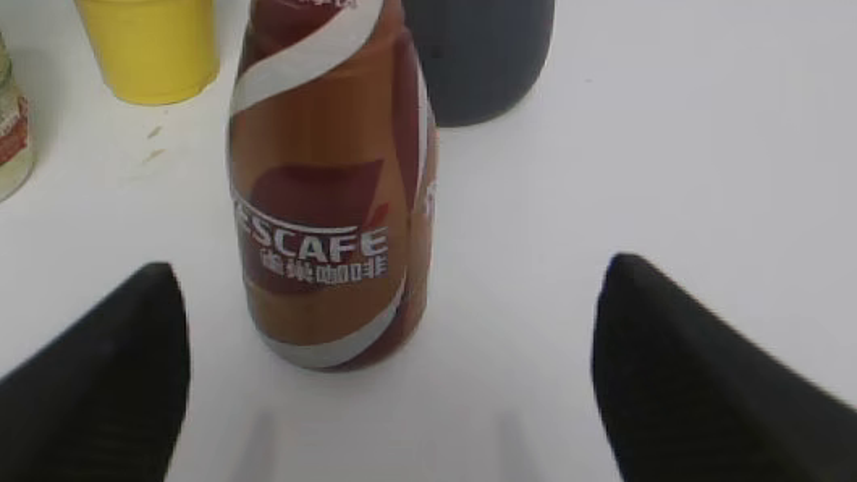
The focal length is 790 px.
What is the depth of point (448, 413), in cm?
22.7
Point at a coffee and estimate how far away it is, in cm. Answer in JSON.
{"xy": [329, 107], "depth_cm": 17.2}
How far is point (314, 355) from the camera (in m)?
0.224
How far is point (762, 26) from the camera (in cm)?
38.6
